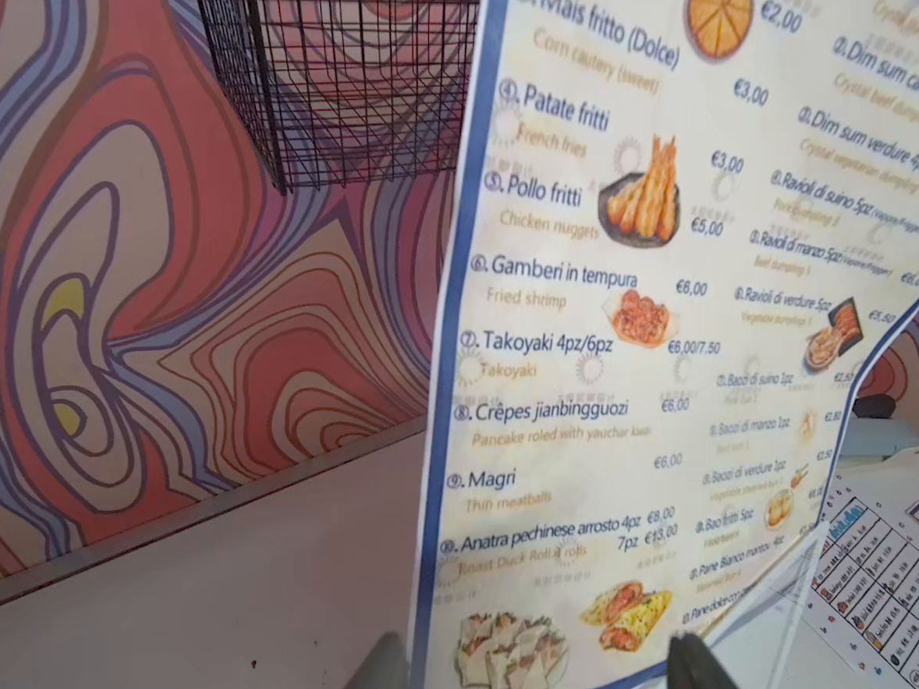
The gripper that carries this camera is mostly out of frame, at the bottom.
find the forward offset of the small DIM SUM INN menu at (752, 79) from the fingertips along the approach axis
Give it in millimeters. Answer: 89mm.
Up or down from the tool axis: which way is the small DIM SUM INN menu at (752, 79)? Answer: Up.
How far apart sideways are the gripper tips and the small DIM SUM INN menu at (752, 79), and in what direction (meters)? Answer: Right 0.056m.
